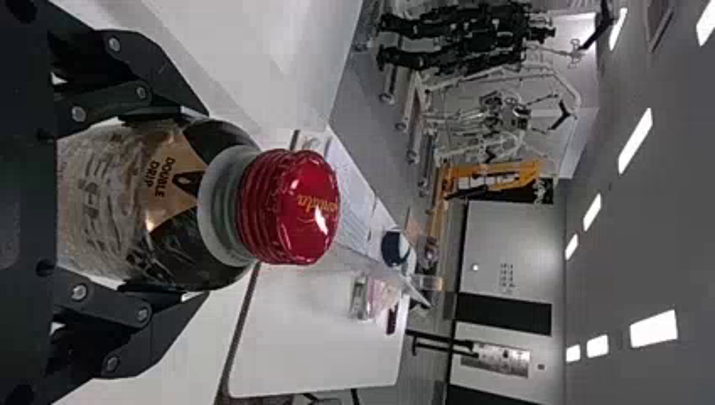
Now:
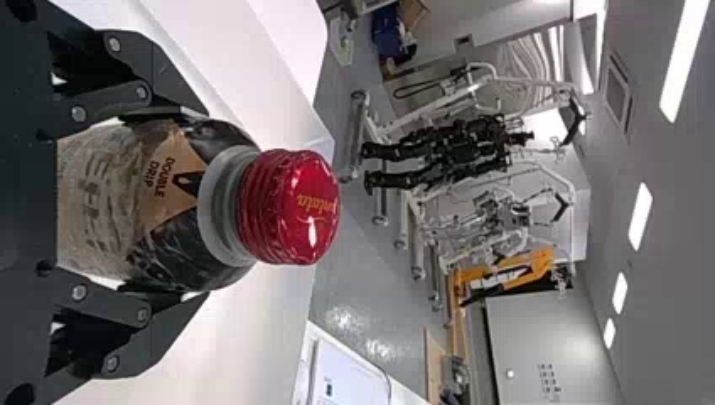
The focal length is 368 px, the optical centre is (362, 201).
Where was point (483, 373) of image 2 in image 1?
[451, 258]
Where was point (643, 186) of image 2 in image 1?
[648, 112]
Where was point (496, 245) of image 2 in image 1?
[491, 147]
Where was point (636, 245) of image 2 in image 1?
[621, 169]
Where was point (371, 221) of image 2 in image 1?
[378, 98]
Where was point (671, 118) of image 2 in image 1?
[701, 42]
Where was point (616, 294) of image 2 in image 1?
[589, 212]
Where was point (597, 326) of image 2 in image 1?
[564, 237]
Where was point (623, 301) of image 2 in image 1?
[592, 220]
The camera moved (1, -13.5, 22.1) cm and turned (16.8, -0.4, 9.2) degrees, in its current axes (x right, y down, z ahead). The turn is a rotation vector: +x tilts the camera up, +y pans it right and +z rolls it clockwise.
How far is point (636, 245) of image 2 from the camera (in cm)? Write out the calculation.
Match in image 1: (621, 169)
Lens distortion: small
Without the rotation = (621, 169) rotated by (-16.8, 0.4, -9.2) degrees = (625, 236)
Parallax in x = 625 − 636 = -11 px
Pixels from centre = 625 − 362 = 263 px
Depth = (focal length × move right − pixels from centre × move ahead) ÷ parallax = (368 × 1 − 263 × 22.1) ÷ (-11) = (368 − 5812.3) ÷ (-11) = -5444.3 ÷ (-11) = 494.9 cm
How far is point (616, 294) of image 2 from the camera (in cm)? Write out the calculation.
Match in image 1: (589, 212)
Lens distortion: small
Without the rotation = (589, 212) rotated by (-16.8, 0.4, -9.2) degrees = (609, 285)
Parallax in y = 285 − 294 = -9 px, too small to triangulate
Estimated depth ≈ 610.9 cm
